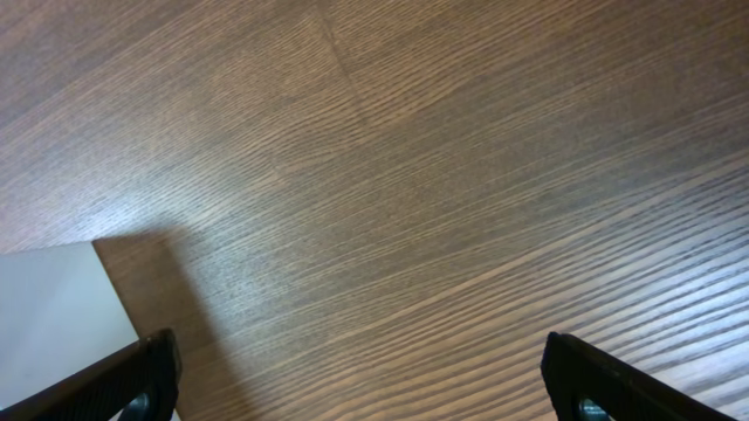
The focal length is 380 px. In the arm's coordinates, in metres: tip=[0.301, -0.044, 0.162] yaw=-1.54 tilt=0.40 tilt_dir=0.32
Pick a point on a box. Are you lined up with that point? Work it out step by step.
Box: pixel (56, 325)
Spot straight below the gripper: (402, 248)
Error right in the picture ≈ -0.224 m
Error up in the picture ≈ -0.049 m
Picture right, in the arm's axes = (cos(yaw), sin(yaw)) = (cos(-1.54), sin(-1.54)) = (0.031, -1.000)
Picture up, in the arm's axes = (-sin(yaw), cos(yaw)) = (1.000, 0.031)
Move = error right × picture right + error up × picture up = -0.224 × (0.031, -1.000) + (-0.049) × (1.000, 0.031) = (-0.056, 0.222) m
New position = tip + move = (0.301, -0.044) + (-0.056, 0.222) = (0.245, 0.178) m
Distance to move = √((-0.056)² + 0.222²) = 0.229 m
Lined up (within 0.02 m)? 0.229 ≥ 0.02, so no
